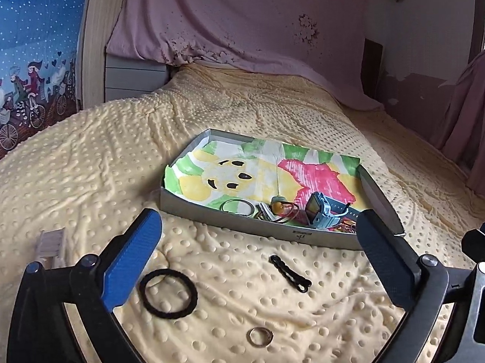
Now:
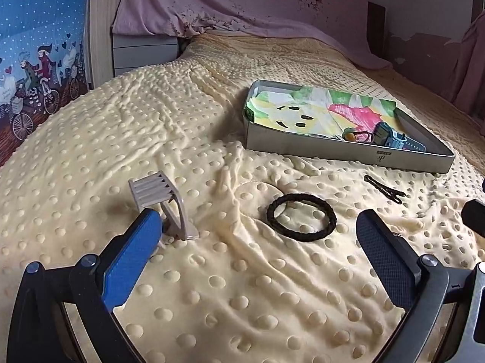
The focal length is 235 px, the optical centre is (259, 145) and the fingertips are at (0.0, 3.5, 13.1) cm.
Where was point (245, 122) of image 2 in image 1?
[160, 185]
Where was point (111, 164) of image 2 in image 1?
[45, 208]
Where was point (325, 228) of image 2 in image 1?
[183, 309]
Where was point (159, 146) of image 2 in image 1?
[87, 196]
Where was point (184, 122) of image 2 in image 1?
[118, 173]
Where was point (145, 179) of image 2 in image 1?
[50, 233]
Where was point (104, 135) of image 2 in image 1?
[48, 177]
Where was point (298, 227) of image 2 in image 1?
[158, 302]
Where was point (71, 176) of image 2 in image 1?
[17, 211]
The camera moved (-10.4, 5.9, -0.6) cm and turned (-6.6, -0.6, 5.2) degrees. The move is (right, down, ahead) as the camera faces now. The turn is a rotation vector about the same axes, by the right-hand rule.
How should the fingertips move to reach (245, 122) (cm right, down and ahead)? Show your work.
Same point in image 1: (160, 185)
Lens distortion: too large to triangulate
Estimated depth ≈ 29.0 cm
Right of the camera = (x - centre x) × depth / focal length = (245 - 259) × 29.0 / 235 = -1.7 cm
Down from the camera = (y - centre y) × depth / focal length = (122 - 145) × 29.0 / 235 = -2.8 cm
From the fingertips = (right, down, depth) - fingertips = (-1.7, -2.8, 29.0) - (0.0, 3.5, 13.1) = (-1.7, -6.3, 15.9) cm
Between the fingers? no
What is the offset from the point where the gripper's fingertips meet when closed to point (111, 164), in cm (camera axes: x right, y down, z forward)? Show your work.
Same point in image 1: (45, 208)
Lens distortion: too large to triangulate
Estimated depth ≈ 21.0 cm
Right of the camera ≈ -15.5 cm
Down from the camera ≈ 2.1 cm
From the fingertips = (right, down, depth) - fingertips = (-15.5, 2.1, 21.0) - (0.0, 3.5, 13.1) = (-15.5, -1.4, 7.9) cm
Between the fingers? no
